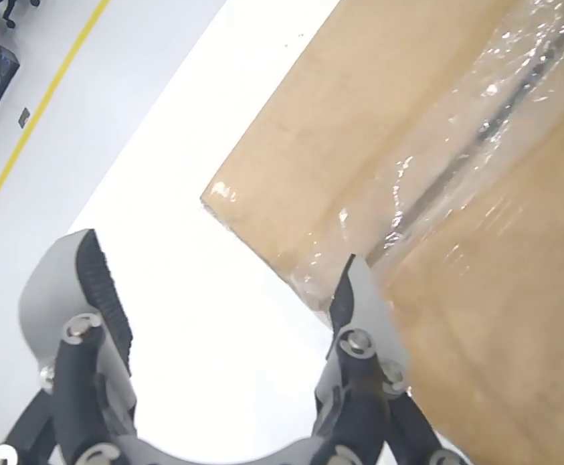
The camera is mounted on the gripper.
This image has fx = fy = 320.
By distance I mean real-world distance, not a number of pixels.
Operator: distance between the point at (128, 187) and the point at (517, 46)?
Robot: about 48.4 cm
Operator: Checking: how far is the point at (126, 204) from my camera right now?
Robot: about 48.9 cm
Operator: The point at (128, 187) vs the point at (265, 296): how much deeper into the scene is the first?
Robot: about 12.0 cm
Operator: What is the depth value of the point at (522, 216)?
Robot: about 16.0 cm
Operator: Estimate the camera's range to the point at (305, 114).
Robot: about 21.3 cm
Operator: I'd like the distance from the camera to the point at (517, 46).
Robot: about 17.6 cm
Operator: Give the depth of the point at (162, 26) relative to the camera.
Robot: about 148.9 cm
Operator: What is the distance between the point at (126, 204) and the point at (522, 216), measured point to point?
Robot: about 48.9 cm
